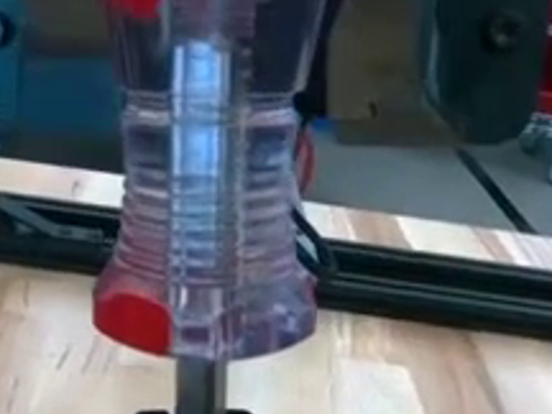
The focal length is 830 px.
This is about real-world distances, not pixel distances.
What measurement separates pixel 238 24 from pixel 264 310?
3.2cm

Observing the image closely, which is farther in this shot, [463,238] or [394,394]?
[463,238]

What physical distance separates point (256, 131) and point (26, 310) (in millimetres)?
433

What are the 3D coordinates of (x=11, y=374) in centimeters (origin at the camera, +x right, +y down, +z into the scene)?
(-14.5, 9.1, 43.2)

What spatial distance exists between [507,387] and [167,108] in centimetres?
48.4

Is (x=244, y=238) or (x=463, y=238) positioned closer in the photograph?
(x=244, y=238)

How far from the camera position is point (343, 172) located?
3.224 meters

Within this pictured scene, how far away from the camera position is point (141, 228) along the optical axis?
0.094 metres

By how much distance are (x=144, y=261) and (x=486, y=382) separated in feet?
1.558

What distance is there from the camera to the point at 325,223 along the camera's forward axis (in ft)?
2.272

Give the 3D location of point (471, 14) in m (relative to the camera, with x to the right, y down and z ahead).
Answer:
(0.023, -0.023, 0.110)

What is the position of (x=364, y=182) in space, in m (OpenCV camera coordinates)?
(0.306, -0.082, 3.173)

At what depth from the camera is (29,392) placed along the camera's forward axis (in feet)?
1.384

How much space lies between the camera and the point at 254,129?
0.304 feet

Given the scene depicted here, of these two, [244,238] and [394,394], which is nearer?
[244,238]

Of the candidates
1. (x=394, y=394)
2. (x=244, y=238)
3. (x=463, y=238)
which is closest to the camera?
(x=244, y=238)

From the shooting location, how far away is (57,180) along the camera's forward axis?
0.673 metres

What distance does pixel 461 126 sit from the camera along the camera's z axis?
4.43 inches

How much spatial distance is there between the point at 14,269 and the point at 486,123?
470mm

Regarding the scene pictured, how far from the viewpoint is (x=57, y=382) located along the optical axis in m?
0.435

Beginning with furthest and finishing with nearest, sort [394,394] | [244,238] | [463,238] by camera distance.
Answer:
[463,238] > [394,394] > [244,238]

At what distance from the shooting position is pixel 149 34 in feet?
0.290

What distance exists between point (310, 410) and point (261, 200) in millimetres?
386
